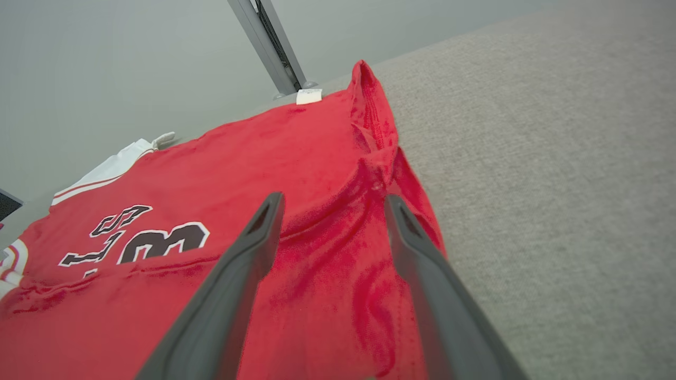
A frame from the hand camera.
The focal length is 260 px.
How far into the scene is point (135, 221), counting from the camera? Answer: The depth is 0.209 meters.
Give the 3D distance separating point (226, 19) and point (86, 243). Answer: Straight line: 0.456 meters.
Calculate the distance from point (432, 180) to point (89, 59). Answer: That's roughly 0.731 meters.
